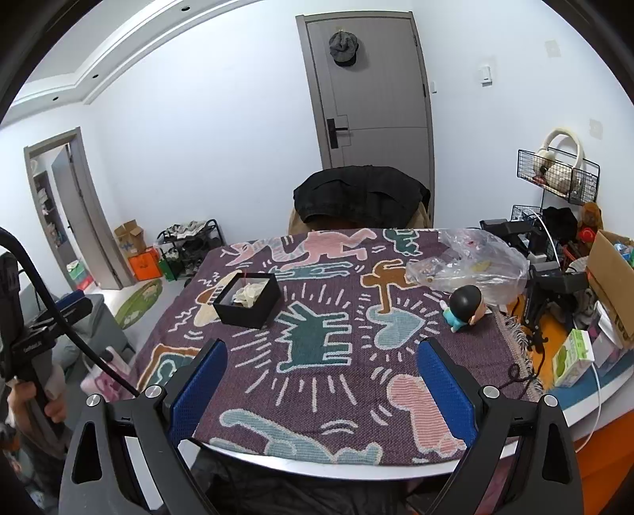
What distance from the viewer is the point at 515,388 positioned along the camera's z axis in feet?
0.846

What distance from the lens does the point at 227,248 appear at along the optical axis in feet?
2.583

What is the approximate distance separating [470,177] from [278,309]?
1291 mm

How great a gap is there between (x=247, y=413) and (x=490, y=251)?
54.5cm

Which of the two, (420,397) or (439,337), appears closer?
(420,397)

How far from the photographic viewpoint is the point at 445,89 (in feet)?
3.537

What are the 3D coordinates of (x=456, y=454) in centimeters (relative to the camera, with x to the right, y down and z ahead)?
(17.6, 23.6, 21.4)

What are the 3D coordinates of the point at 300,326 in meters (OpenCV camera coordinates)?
(-0.039, 0.105, 0.468)

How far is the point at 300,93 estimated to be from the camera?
56.88 inches

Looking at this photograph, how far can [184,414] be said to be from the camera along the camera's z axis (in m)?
0.067

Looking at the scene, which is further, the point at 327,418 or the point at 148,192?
the point at 148,192

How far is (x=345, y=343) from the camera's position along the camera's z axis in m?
0.416

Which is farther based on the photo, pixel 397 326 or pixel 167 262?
pixel 167 262

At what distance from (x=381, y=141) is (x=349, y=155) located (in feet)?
0.893

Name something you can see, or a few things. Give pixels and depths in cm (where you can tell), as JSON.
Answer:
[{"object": "small black-haired figurine", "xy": [466, 307], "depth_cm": 34.3}, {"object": "clear plastic bag", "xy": [474, 260]}]

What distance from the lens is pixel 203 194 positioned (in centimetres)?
192.8

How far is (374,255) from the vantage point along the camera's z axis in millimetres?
636

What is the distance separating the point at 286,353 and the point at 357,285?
8.91 inches
